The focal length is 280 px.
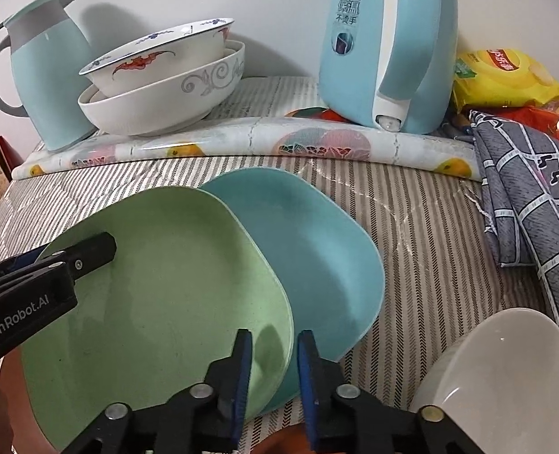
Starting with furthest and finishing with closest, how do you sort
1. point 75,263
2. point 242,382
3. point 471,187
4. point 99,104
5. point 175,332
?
point 471,187, point 99,104, point 175,332, point 75,263, point 242,382

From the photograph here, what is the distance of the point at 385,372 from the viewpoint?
5.43 inches

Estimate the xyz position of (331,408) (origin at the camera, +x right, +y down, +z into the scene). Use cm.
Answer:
(1.5, 5.0, 6.5)

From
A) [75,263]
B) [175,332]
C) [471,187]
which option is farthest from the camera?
[471,187]

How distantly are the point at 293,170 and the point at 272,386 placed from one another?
0.177 meters

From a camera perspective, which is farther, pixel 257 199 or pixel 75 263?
pixel 257 199

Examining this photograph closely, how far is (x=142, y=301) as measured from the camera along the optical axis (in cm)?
14.3

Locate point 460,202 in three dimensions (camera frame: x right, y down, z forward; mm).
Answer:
(161, -28, 210)

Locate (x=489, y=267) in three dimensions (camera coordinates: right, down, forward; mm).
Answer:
(166, 25, 173)

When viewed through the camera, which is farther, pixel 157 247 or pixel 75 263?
pixel 157 247

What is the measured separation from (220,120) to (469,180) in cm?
25.8

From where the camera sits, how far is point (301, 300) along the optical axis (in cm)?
16.2

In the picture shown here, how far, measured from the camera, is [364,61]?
0.675 ft

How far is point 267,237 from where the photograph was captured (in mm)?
187

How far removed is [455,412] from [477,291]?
8.8 centimetres

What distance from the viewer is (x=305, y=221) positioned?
18.4 cm

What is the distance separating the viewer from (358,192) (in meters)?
0.217

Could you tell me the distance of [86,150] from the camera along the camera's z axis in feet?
0.848

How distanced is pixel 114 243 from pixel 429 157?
250mm

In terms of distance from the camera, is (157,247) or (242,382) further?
(157,247)

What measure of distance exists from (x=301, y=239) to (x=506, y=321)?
0.134m

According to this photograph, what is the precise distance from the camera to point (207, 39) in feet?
0.697

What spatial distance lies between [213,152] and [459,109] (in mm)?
272
